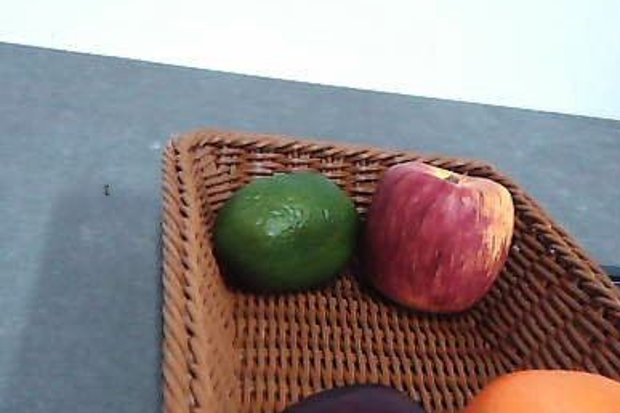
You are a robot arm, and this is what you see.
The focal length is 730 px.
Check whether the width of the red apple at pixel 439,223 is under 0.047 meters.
No.
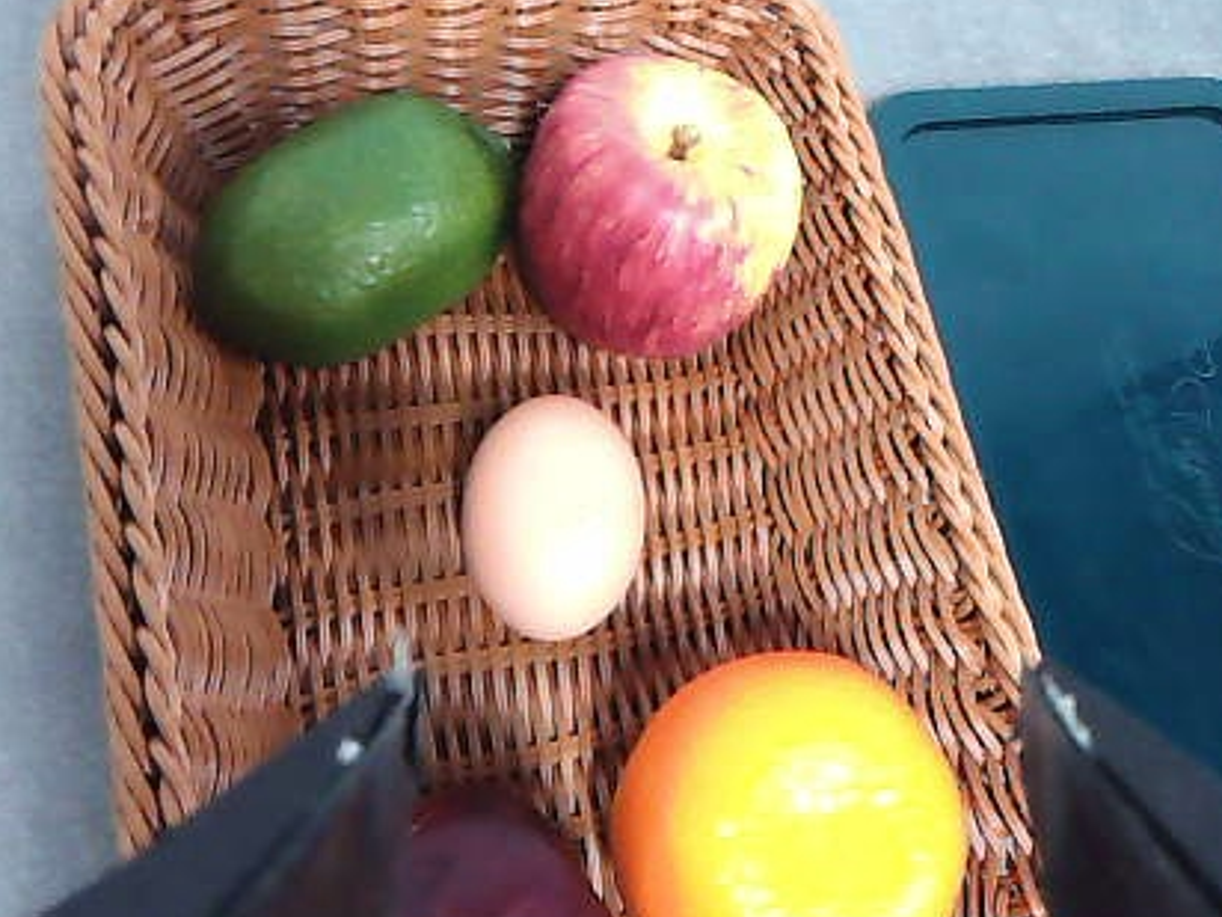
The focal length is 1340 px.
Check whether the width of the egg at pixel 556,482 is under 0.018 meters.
No.
